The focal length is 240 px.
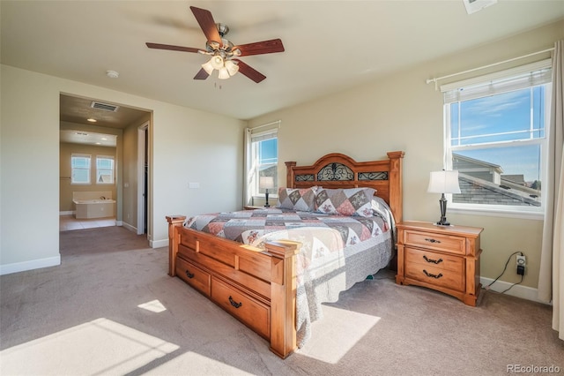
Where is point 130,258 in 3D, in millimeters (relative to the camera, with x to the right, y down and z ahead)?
(-2321, 1076, 3678)

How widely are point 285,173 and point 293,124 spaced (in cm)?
96

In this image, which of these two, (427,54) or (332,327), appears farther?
(427,54)

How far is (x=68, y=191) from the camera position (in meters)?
8.62

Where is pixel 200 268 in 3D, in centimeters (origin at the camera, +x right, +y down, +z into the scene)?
(-83, 82, 244)

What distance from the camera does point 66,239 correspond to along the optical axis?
192 inches

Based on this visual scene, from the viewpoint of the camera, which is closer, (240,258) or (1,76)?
(240,258)

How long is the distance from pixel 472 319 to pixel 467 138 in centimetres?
190

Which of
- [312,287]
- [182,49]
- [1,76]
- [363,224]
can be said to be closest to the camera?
[312,287]

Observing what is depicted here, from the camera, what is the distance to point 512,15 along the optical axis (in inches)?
84.2

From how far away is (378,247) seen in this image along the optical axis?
8.57 feet

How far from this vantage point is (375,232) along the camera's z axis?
2.62 metres

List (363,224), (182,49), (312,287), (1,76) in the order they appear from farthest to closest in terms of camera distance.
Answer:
(1,76), (363,224), (182,49), (312,287)

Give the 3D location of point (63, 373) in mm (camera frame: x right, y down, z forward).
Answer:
(-1288, 1095, 1414)

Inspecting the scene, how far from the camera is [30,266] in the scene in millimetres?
3205

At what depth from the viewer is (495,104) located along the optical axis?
2.60 metres

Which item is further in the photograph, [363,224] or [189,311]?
[363,224]

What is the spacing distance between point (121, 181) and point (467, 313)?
25.3 ft

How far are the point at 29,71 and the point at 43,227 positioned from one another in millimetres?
2099

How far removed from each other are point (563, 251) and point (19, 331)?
13.2 feet

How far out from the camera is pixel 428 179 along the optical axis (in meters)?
2.95

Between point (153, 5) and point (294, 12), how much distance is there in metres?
1.19

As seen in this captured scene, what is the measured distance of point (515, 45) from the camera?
2.43m
